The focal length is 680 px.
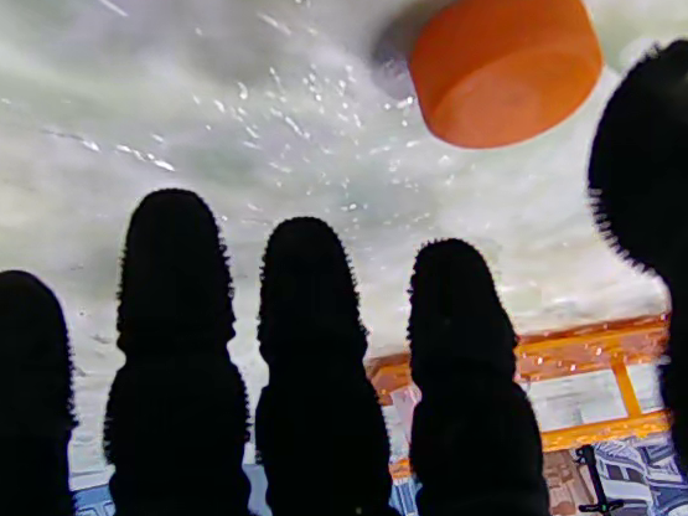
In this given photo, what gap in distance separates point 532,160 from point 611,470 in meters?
1.726

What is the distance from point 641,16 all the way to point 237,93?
8.0 centimetres

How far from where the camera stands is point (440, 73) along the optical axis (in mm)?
122

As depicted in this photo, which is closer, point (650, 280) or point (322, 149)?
point (322, 149)

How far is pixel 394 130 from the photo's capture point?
0.155 m

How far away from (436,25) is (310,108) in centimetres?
3.1

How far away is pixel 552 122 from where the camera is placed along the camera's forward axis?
0.136m

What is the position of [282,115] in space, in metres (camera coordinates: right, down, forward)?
(-0.013, -0.029, 0.141)

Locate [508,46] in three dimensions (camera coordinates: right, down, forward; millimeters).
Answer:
(28, -35, 116)

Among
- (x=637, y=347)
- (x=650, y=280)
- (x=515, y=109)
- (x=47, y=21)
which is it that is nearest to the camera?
(x=47, y=21)

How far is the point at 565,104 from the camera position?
0.432ft

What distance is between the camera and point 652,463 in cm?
212.4

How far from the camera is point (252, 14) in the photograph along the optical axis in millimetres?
114

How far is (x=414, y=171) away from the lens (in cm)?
17.4

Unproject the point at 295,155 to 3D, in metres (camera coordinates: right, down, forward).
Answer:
(-0.011, -0.023, 0.157)

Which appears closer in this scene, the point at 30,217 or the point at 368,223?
the point at 30,217

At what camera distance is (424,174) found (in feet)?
0.578

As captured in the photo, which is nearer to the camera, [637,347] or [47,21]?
[47,21]

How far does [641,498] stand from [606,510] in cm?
37.4

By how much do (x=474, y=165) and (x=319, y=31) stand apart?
0.070 meters

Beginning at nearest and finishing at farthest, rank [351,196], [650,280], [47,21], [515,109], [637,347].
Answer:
[47,21] < [515,109] < [351,196] < [650,280] < [637,347]

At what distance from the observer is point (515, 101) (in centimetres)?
12.8

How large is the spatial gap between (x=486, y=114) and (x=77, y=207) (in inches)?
3.75
